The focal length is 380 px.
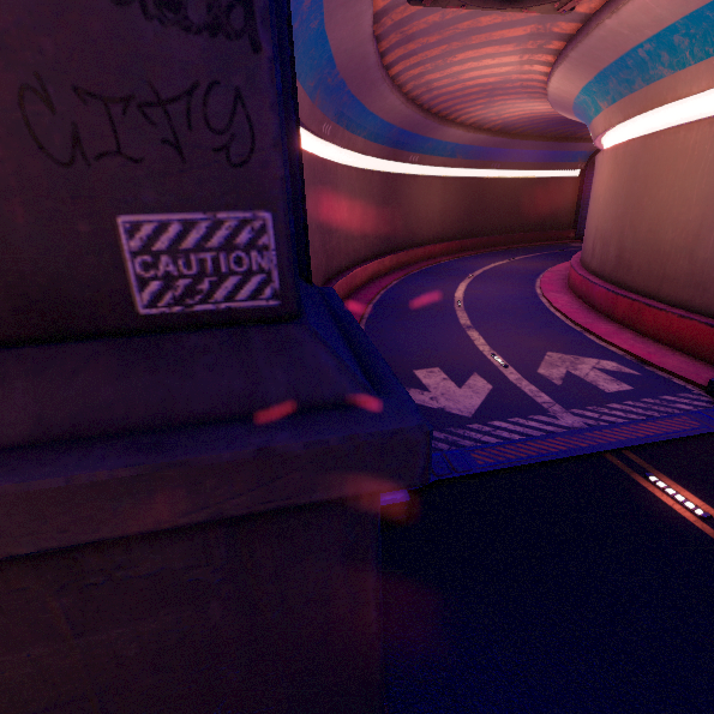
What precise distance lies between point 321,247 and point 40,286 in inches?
719

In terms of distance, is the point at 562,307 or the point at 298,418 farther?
the point at 562,307

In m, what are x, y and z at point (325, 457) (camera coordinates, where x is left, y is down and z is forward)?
(0.18, 0.60, 2.29)

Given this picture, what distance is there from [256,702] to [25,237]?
398cm

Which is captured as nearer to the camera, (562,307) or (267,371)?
(267,371)

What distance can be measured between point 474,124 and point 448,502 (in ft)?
117

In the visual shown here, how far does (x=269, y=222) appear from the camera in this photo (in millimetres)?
2430

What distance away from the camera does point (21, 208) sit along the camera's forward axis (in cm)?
215

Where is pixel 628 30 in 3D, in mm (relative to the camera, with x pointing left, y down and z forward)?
(-9325, -11219, 12823)

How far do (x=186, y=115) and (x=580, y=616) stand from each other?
713 centimetres

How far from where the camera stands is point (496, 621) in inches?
210

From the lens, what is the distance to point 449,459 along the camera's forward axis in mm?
8525

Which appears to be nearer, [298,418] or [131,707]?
[298,418]

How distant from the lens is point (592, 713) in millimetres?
4356

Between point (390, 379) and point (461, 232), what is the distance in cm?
4283

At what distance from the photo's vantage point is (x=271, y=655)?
3.22 meters

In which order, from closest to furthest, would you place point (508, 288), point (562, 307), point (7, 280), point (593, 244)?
1. point (7, 280)
2. point (562, 307)
3. point (593, 244)
4. point (508, 288)

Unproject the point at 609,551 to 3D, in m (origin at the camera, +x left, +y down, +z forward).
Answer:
(-4.10, 3.15, 6.27)

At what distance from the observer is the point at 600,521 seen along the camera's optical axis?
684 cm

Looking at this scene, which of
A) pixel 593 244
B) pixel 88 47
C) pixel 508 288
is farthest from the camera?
pixel 508 288

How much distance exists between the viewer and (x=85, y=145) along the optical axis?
2.11 m

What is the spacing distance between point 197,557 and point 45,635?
115cm

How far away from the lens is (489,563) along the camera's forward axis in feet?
20.2
